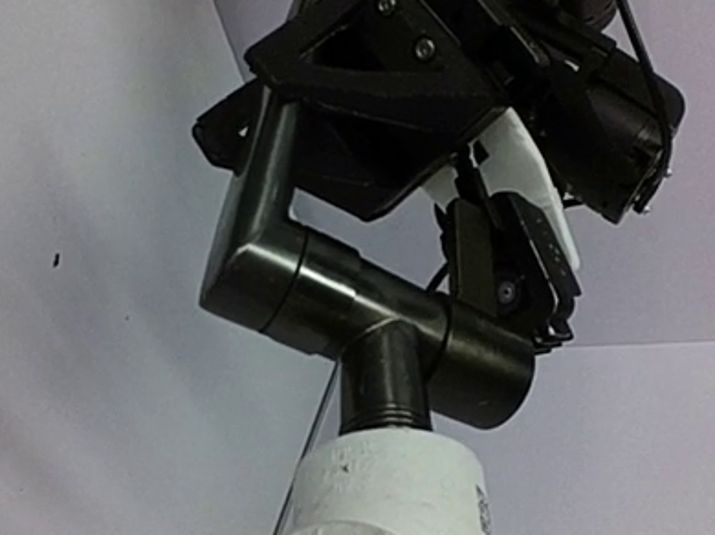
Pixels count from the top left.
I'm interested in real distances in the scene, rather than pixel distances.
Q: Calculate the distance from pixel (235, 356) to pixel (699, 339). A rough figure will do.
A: 676mm
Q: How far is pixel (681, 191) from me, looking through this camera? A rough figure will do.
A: 722mm
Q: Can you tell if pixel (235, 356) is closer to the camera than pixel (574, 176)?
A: no
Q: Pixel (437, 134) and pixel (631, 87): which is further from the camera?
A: pixel (631, 87)
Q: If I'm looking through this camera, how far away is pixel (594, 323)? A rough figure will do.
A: 891mm
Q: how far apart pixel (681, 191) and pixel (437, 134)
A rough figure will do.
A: 636mm
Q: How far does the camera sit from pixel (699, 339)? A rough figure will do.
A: 861mm
